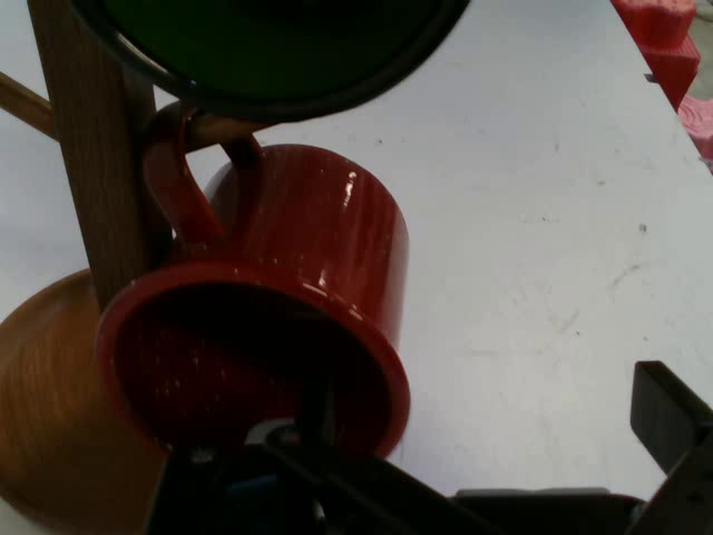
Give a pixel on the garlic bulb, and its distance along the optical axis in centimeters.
No garlic bulb in this image
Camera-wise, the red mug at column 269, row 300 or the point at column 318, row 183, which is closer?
The point at column 318, row 183
